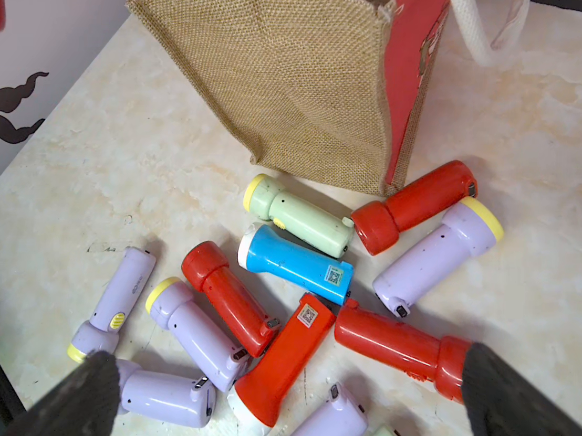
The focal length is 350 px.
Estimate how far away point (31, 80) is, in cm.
63.6
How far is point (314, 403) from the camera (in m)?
0.333
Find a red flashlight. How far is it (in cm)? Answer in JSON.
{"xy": [447, 183], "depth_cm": 34.0}
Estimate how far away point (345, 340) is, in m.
0.318
